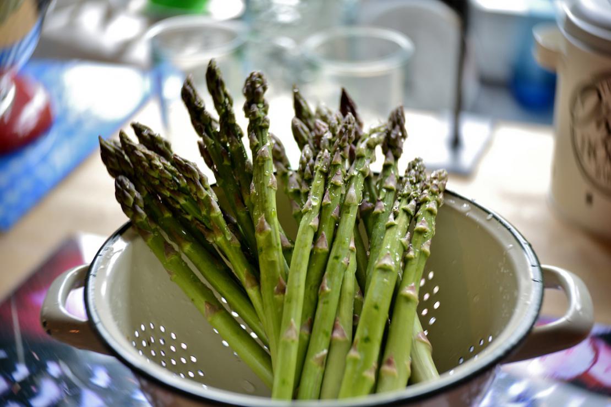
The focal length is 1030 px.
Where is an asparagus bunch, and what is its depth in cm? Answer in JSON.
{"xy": [266, 258], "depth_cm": 50.1}
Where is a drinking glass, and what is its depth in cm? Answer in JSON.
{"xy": [192, 60], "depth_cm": 80.2}
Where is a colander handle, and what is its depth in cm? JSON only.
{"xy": [565, 324], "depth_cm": 47.6}
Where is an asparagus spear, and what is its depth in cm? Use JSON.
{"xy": [265, 208], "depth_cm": 51.7}
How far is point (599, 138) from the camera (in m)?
0.654
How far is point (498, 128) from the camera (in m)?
0.876
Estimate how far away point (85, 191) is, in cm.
80.4
